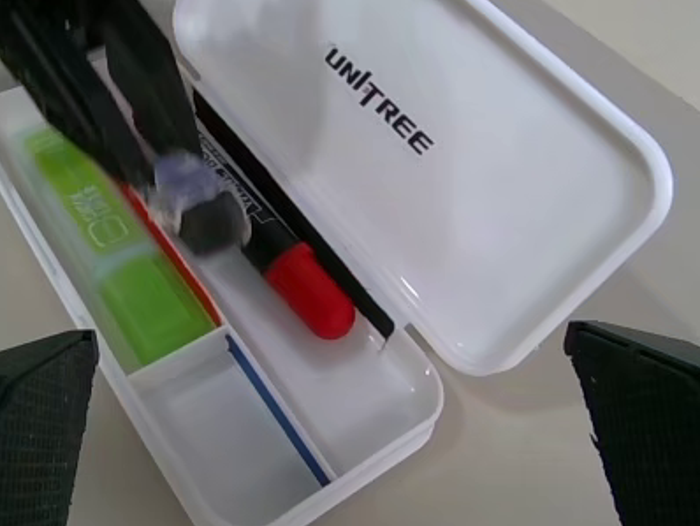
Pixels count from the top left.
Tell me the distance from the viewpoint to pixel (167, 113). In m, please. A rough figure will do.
0.19

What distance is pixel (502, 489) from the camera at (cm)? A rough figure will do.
21

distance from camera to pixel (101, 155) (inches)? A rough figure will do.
7

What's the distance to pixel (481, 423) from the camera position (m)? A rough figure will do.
0.23

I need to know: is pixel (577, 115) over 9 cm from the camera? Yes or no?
yes

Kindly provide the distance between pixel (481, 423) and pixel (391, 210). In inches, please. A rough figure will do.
3

